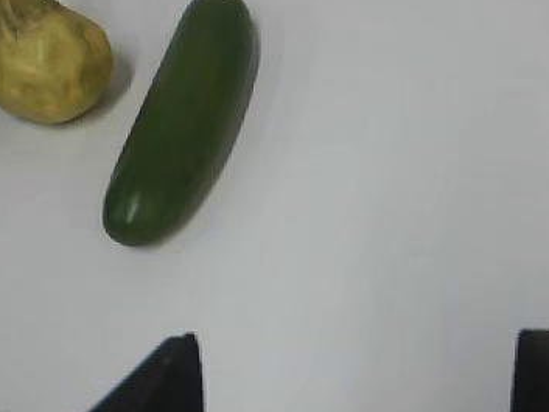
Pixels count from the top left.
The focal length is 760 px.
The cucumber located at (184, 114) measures 5.5 cm across.
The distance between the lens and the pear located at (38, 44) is 41.3 cm.
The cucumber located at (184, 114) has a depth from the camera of 41.4 cm.
